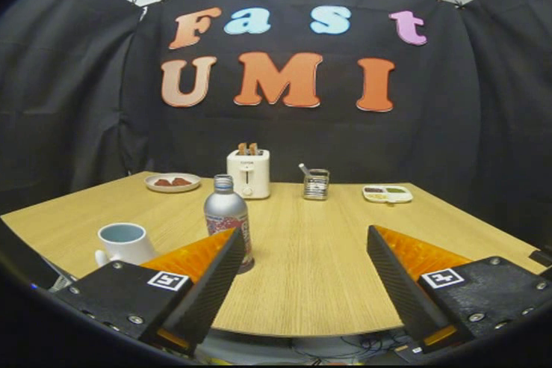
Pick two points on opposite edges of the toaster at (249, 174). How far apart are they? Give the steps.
True size ≈ 10.9 cm
Edges: (228, 174), (269, 174)
Size in pixels = 269 - 228 = 41 px
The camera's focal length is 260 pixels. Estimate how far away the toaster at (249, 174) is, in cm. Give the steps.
Depth = focal length * true size / size in pixels = 260 * 10.9 / 41 = 69.1 cm
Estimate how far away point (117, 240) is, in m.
0.232
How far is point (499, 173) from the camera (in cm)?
78.2
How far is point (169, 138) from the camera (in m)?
1.095
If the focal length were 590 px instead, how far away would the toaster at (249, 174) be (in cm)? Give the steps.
Depth = focal length * true size / size in pixels = 590 * 10.9 / 41 = 156.9 cm
